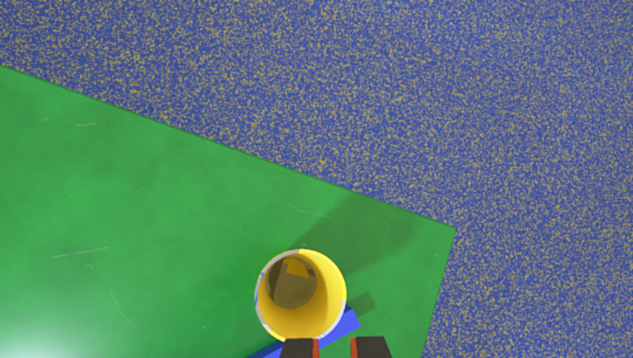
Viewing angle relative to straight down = 11°
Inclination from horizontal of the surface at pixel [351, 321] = 0°
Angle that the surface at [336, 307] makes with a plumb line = 4°
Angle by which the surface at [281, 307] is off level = 81°
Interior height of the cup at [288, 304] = 88 millimeters
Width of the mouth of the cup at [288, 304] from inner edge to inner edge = 56 millimeters
